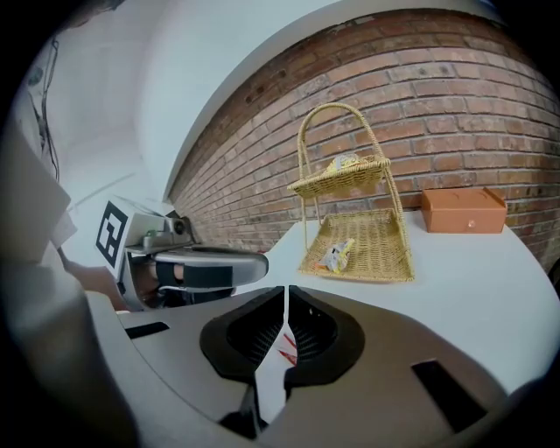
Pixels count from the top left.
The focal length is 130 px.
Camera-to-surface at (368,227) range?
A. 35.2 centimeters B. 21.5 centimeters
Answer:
A
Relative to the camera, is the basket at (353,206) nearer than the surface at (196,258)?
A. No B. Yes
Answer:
A
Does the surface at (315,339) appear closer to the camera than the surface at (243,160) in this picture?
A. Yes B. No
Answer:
A
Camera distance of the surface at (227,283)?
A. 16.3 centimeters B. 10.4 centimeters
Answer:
B
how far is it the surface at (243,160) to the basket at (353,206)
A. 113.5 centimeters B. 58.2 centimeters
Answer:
B
